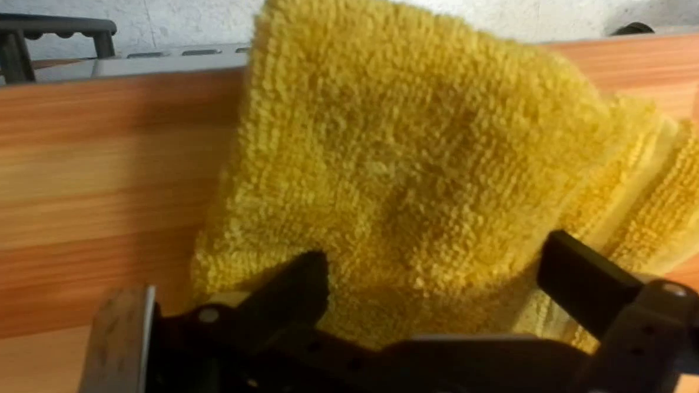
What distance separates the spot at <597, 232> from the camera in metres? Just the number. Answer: 0.136
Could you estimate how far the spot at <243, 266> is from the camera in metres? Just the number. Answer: 0.129
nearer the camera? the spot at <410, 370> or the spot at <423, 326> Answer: spot at <410, 370>
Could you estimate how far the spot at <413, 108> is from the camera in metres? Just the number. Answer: 0.113
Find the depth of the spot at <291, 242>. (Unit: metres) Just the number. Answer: 0.130
